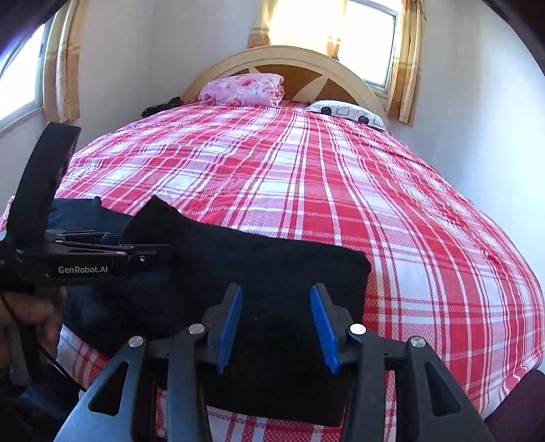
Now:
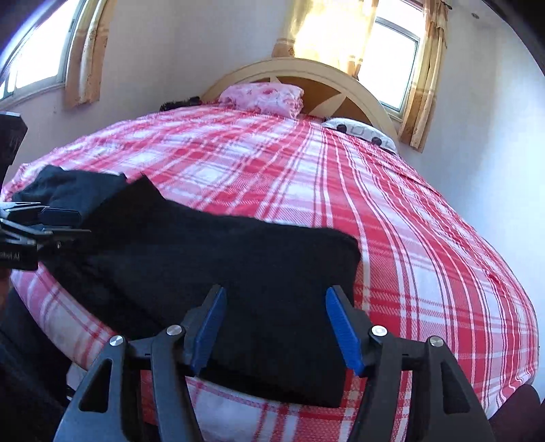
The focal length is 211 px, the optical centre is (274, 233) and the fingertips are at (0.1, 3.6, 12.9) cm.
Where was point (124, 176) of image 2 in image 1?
[98, 198]
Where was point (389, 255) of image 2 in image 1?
[368, 250]
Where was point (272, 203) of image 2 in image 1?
[240, 207]
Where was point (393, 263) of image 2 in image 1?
[371, 261]
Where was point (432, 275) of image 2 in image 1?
[419, 268]
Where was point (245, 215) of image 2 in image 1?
[212, 224]
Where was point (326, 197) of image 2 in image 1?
[301, 190]
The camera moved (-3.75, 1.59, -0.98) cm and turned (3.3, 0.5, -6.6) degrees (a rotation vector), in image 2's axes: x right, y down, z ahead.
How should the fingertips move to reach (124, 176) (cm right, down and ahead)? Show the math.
Match in image 1: (98, 198)
Lens distortion: too large to triangulate
Depth by eye ≈ 23.5 cm
Right of the camera ≈ -21.5 cm
Down from the camera ≈ -8.3 cm
Offset = (right, down, depth) − fingertips = (-21.5, -8.3, 23.5) − (0.1, 3.6, 12.9) = (-21.6, -11.9, 10.6) cm
Would the fingertips close on that exact spot? no
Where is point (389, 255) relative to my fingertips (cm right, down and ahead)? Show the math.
Match in image 1: (368, 250)
Lens distortion: too large to triangulate
Depth by eye ≈ 20.6 cm
Right of the camera ≈ 12.7 cm
Down from the camera ≈ 2.3 cm
Offset = (right, down, depth) − fingertips = (12.7, 2.3, 20.6) − (0.1, 3.6, 12.9) = (12.6, -1.3, 7.7) cm
Would the fingertips close on that exact spot? no
